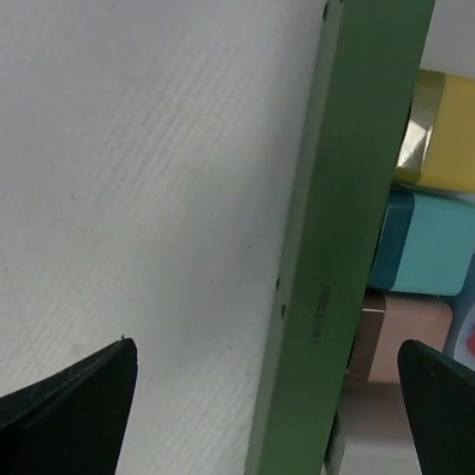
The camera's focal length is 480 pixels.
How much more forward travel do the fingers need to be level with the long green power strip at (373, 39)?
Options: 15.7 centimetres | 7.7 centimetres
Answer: 7.7 centimetres
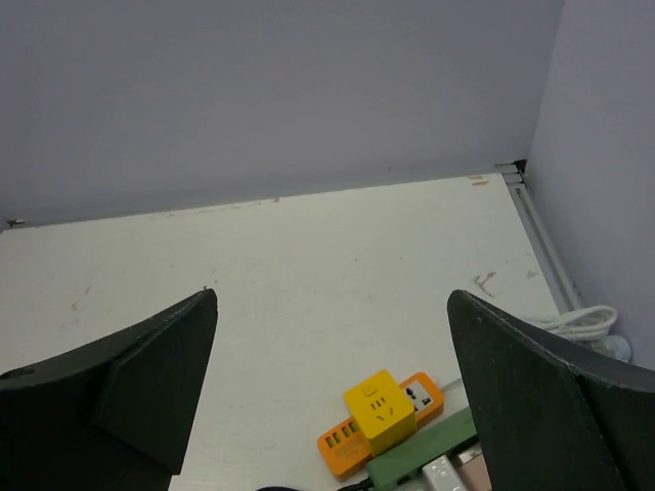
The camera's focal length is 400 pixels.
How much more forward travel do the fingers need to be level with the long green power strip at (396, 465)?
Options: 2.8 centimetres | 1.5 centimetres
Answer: 1.5 centimetres
